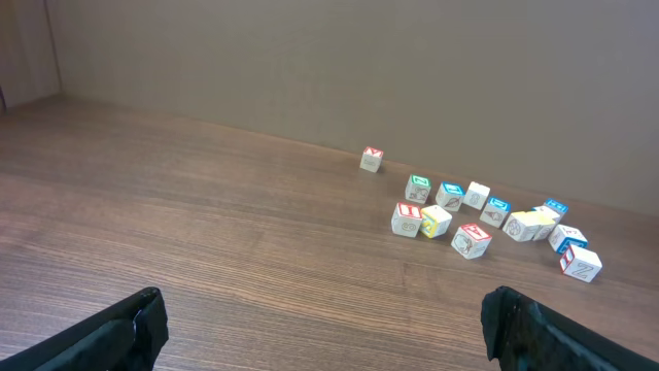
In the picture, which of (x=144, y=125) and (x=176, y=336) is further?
(x=144, y=125)

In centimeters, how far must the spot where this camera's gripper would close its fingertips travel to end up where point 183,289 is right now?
24.7

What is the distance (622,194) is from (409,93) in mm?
458

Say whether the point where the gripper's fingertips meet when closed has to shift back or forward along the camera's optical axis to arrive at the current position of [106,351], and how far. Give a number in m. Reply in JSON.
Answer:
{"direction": "back", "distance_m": 0.025}

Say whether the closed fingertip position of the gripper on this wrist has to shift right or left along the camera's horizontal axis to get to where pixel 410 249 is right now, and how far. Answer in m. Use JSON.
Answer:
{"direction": "right", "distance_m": 0.098}

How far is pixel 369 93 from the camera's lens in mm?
581

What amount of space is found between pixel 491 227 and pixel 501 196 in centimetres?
12.7

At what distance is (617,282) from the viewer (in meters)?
0.431

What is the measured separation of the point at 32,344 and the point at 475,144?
24.89 inches

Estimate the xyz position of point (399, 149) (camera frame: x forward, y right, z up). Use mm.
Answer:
(628, 127, 69)

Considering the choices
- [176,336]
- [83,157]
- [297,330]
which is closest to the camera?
[176,336]

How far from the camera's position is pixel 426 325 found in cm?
31.5

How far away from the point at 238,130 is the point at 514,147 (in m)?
0.509

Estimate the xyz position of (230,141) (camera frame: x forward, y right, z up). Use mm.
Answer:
(578, -174, 78)

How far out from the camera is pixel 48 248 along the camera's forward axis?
1.009ft

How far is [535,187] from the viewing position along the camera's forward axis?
2.094 feet

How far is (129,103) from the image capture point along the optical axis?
0.628m

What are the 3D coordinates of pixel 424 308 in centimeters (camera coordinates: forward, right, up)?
(33.2, 9.3, -12.1)

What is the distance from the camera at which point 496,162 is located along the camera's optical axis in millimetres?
621

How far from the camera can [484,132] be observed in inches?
23.46

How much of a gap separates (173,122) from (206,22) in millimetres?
183

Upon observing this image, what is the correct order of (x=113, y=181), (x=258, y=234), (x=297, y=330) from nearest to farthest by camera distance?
(x=297, y=330)
(x=258, y=234)
(x=113, y=181)

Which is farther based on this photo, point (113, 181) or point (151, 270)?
point (113, 181)

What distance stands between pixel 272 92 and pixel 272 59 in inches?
2.20

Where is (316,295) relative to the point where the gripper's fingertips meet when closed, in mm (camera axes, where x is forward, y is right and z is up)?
(226, -13, -70)

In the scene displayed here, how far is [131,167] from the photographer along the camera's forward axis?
17.80 inches
